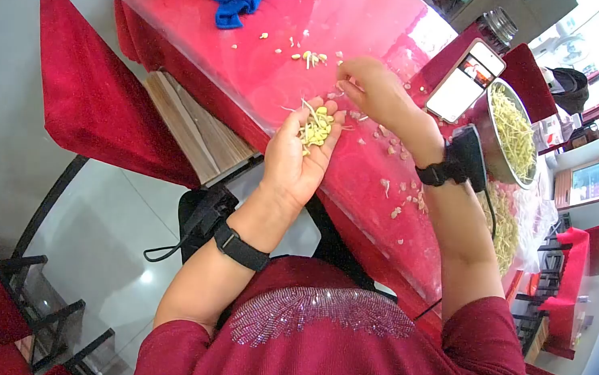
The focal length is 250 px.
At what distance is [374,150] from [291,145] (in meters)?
0.146

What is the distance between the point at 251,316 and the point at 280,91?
0.938ft

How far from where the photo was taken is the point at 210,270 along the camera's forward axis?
239 millimetres

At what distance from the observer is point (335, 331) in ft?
0.684

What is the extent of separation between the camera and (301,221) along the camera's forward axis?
1.030 meters

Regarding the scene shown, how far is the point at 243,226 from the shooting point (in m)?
0.252

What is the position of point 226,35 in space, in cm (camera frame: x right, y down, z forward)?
(-11.0, -24.0, 32.5)

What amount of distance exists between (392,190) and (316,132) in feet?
0.466

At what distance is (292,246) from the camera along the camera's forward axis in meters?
1.027

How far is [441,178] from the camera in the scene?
0.253 meters

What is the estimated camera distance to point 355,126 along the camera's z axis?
0.345 metres

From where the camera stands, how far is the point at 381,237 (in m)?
0.329

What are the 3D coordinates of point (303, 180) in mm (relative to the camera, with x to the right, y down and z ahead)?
(4, -7, 264)

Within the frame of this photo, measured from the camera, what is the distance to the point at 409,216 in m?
0.340

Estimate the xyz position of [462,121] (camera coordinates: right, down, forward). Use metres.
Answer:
(0.330, -0.126, 0.402)
